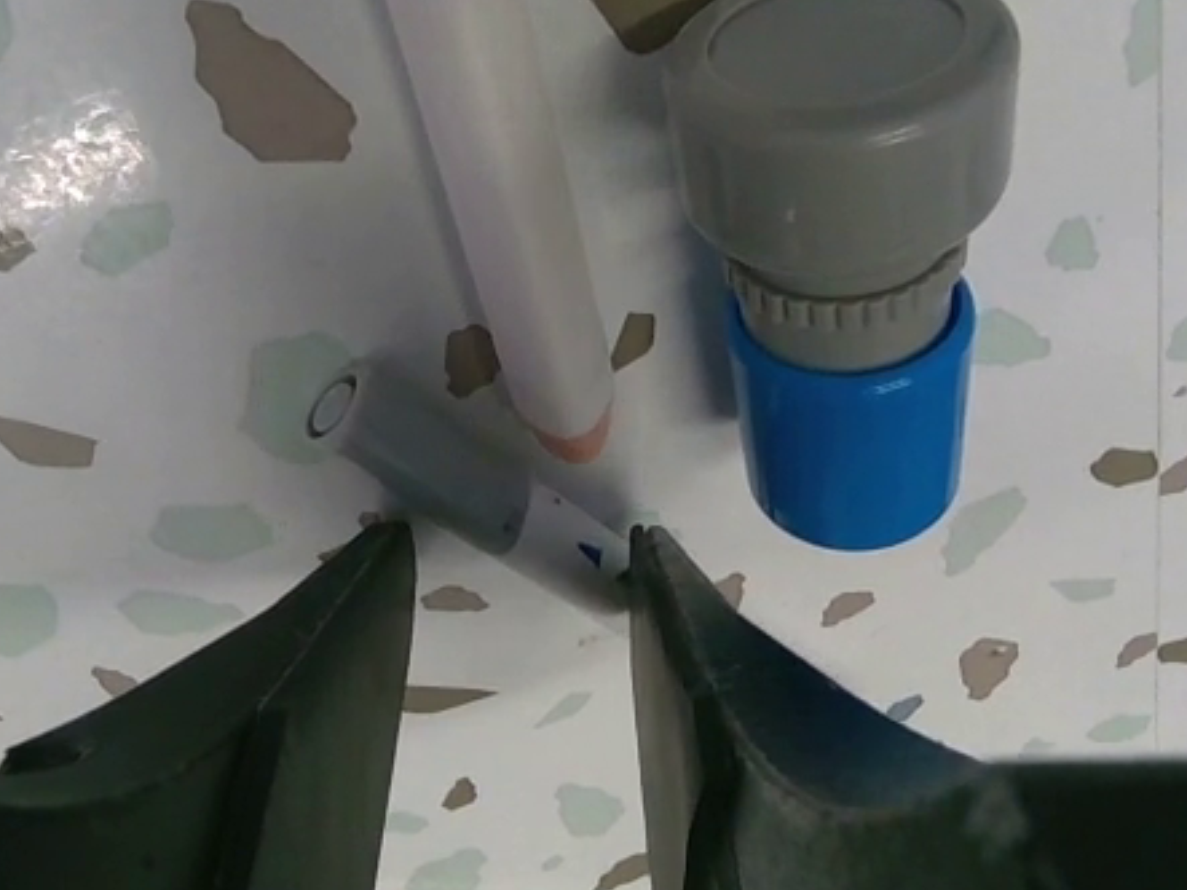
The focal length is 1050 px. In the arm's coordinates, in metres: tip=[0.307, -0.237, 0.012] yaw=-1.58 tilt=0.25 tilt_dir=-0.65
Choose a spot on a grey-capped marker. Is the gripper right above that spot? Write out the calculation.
Grey-capped marker: pixel (430, 470)
Going straight down, the gripper lands at: (516, 537)
Offset right in the image ≈ -0.011 m
Offset up in the image ≈ 0.019 m
Image right, in the arm's axes = (cos(yaw), sin(yaw)) = (cos(-1.58), sin(-1.58)) = (-0.009, -1.000)
Image up, in the arm's axes = (-sin(yaw), cos(yaw)) = (1.000, -0.009)
Move = offset right × image right + offset up × image up = -0.011 × (-0.009, -1.000) + 0.019 × (1.000, -0.009) = (0.019, 0.011) m
Goal = tip + move = (0.307, -0.237) + (0.019, 0.011) = (0.326, -0.226) m
Length of the move = √(0.019² + 0.011²) = 0.022 m
Lined up (within 0.02 m)? 0.022 ≥ 0.02, so no
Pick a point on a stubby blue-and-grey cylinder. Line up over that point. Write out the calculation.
Stubby blue-and-grey cylinder: pixel (848, 264)
Going straight down, the gripper lands at: (516, 537)
Offset right in the image ≈ 0.028 m
Offset up in the image ≈ 0.058 m
Image right, in the arm's axes = (cos(yaw), sin(yaw)) = (cos(-1.58), sin(-1.58)) = (-0.009, -1.000)
Image up, in the arm's axes = (-sin(yaw), cos(yaw)) = (1.000, -0.009)
Move = offset right × image right + offset up × image up = 0.028 × (-0.009, -1.000) + 0.058 × (1.000, -0.009) = (0.058, -0.029) m
Goal = tip + move = (0.307, -0.237) + (0.058, -0.029) = (0.365, -0.266) m
Length of the move = √(0.058² + (-0.029)²) = 0.065 m
Lined up to begin with (within 0.02 m)? 0.065 ≥ 0.02, so no
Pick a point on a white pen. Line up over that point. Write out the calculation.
White pen: pixel (443, 62)
Going straight down, the gripper lands at: (516, 537)
Offset right in the image ≈ -0.007 m
Offset up in the image ≈ 0.069 m
Image right, in the arm's axes = (cos(yaw), sin(yaw)) = (cos(-1.58), sin(-1.58)) = (-0.009, -1.000)
Image up, in the arm's axes = (-sin(yaw), cos(yaw)) = (1.000, -0.009)
Move = offset right × image right + offset up × image up = -0.007 × (-0.009, -1.000) + 0.069 × (1.000, -0.009) = (0.069, 0.006) m
Goal = tip + move = (0.307, -0.237) + (0.069, 0.006) = (0.376, -0.231) m
Length of the move = √(0.069² + 0.006²) = 0.069 m
Lined up to begin with (within 0.02 m)? 0.069 ≥ 0.02, so no
